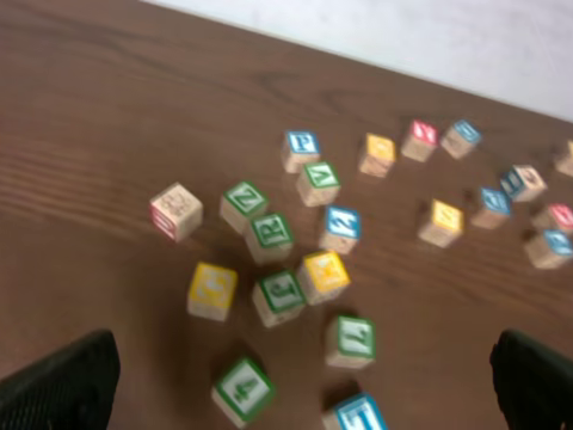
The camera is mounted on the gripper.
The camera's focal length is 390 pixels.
the blue-faced cube located at (301, 151) distance to camera:
38.9 cm
the block located at (176, 207) L-R distance from jaws:
Left 10.4 cm
fingers to the block located at (176, 207) forward along the gripper's pointing direction:
21.8 cm
